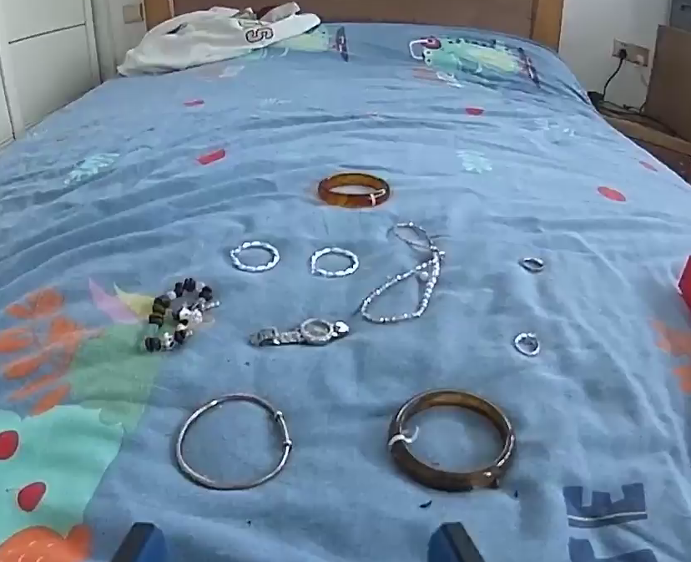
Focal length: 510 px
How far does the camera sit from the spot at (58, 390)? 0.310m.
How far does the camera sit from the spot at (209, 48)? 1.399m.
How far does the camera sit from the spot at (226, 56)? 1.382m.
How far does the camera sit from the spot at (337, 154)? 0.662m.
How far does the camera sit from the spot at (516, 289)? 0.410m.
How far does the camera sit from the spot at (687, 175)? 1.608m.
